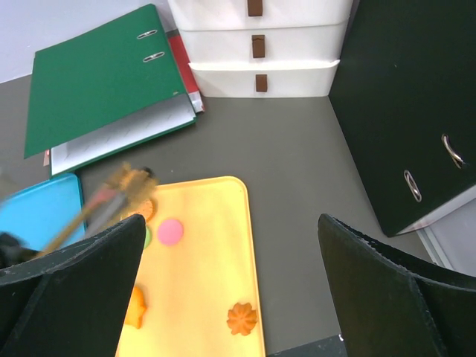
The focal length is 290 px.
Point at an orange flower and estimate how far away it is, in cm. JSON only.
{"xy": [242, 321], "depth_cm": 40.8}
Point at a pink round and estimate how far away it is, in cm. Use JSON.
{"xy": [171, 228], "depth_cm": 48.5}
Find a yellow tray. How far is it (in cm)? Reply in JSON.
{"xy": [194, 279], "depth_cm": 45.0}
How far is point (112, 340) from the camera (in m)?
0.109
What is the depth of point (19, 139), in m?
0.616
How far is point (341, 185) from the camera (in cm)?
48.3
